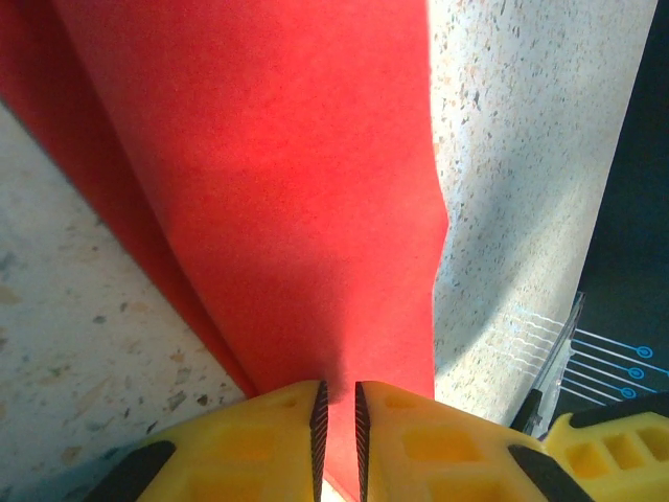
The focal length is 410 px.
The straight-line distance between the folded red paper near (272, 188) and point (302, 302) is 2.5 centimetres.
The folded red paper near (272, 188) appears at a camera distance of 6.9 centimetres.
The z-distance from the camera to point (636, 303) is 53.4 centimetres.
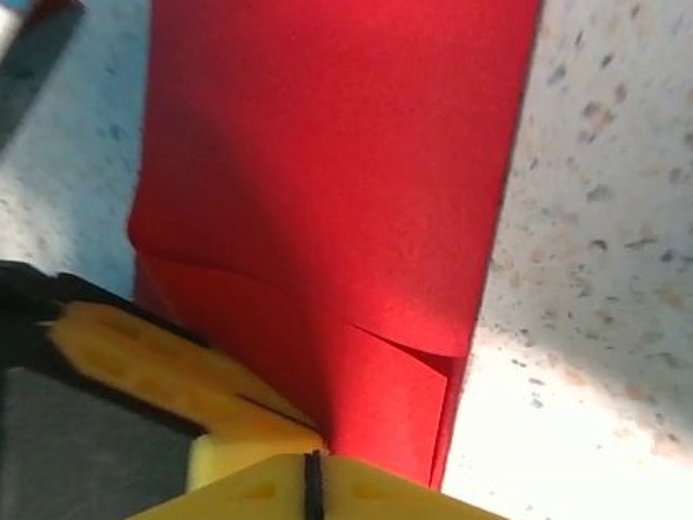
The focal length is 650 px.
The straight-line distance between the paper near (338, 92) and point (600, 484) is 8.7 centimetres.
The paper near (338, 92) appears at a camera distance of 13.0 centimetres.
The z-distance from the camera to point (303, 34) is 13.2 centimetres.
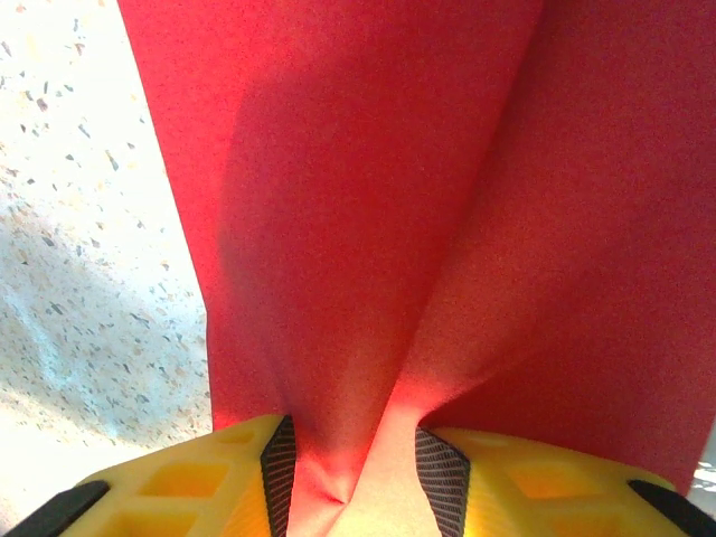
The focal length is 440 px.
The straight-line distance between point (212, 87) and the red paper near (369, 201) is 3.4 centimetres.
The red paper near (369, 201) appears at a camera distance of 7.3 centimetres.
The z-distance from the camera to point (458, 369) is 8.1 centimetres.
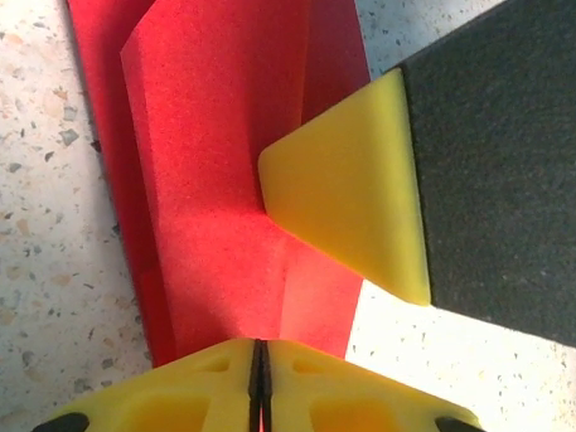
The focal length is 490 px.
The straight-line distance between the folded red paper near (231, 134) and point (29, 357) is 5.6 centimetres.
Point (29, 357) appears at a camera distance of 8.5 centimetres.
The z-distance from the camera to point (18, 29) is 8.2 centimetres.
